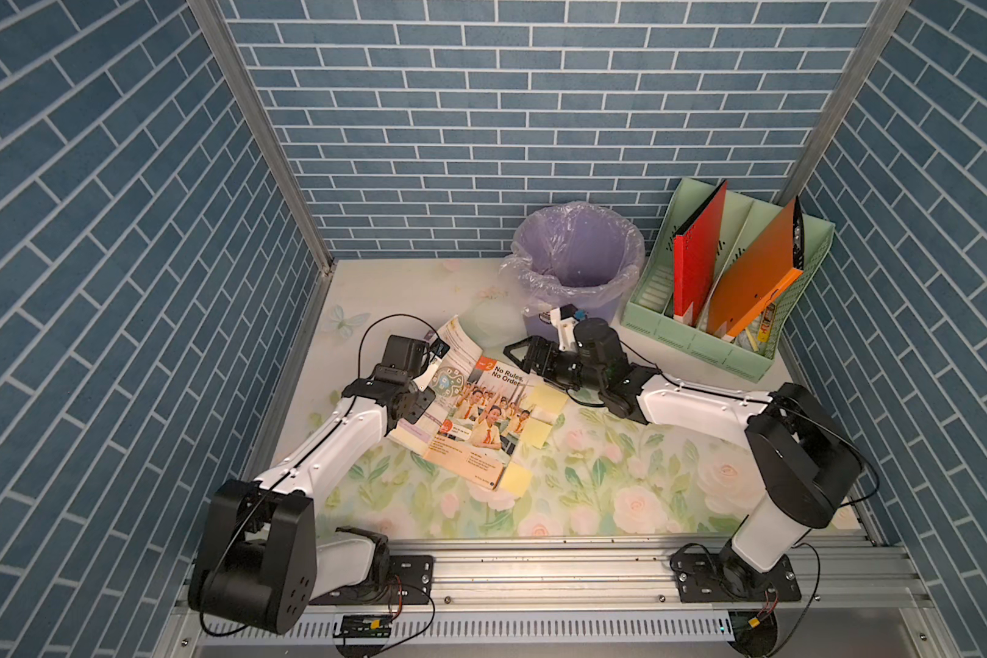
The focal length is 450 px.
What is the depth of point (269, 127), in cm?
95.5
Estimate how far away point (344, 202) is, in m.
1.125
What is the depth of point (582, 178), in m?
1.070
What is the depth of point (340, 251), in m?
1.249
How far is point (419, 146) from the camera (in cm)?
100.7
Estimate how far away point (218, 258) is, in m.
0.831
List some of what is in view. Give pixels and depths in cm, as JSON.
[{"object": "orange folder", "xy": [772, 259], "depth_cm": 79.5}, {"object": "clear plastic bin liner", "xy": [566, 253], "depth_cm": 102.3}, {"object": "green file organizer rack", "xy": [720, 276], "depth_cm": 114.4}, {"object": "red folder", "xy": [697, 248], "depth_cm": 90.8}]
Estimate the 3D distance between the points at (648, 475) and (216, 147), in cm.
103.0
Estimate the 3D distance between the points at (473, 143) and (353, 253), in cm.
49.5
